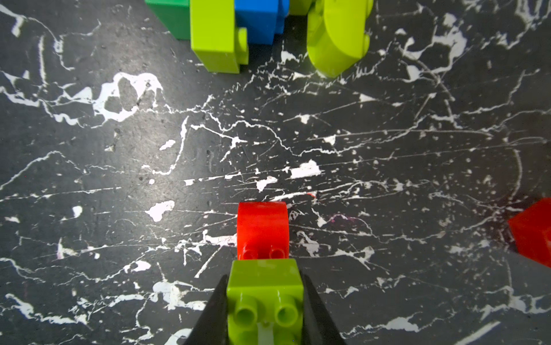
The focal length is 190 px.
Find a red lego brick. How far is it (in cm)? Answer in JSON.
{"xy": [263, 220], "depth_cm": 10.7}
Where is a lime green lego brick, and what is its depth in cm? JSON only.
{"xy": [265, 292], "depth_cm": 7.7}
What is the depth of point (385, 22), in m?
0.117
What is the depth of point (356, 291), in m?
0.148
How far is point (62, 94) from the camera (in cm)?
11.5
